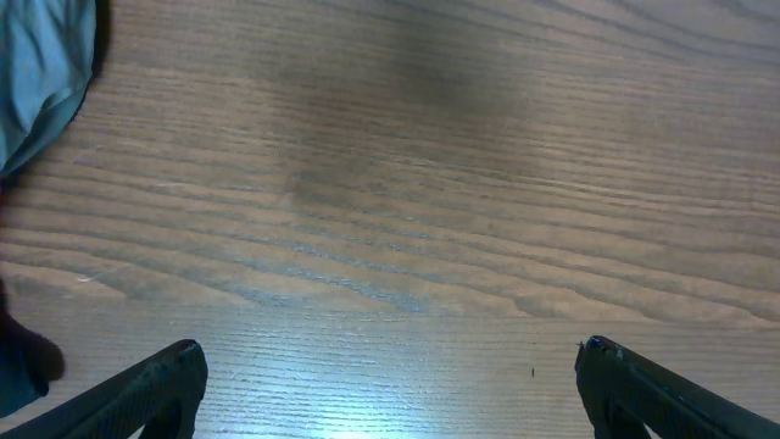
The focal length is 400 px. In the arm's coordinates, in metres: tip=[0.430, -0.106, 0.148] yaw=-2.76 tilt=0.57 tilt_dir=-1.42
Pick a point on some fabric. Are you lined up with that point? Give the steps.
Fabric: pixel (46, 26)
Where the gripper would land: (354, 296)
Gap right in the image ≈ -0.162 m
Gap up in the image ≈ 0.141 m
Image right, in the arm's axes = (cos(yaw), sin(yaw)) = (cos(-2.76), sin(-2.76)) = (-0.928, -0.372)
Image up, in the arm's axes = (-sin(yaw), cos(yaw)) = (0.372, -0.928)
Move = gap right × image right + gap up × image up = -0.162 × (-0.928, -0.372) + 0.141 × (0.372, -0.928) = (0.203, -0.071) m
New position = tip + move = (0.430, -0.106) + (0.203, -0.071) = (0.633, -0.177) m
Length of the move = √(0.203² + (-0.071)²) = 0.215 m
Lined up (within 0.02 m)? 0.215 ≥ 0.02, so no
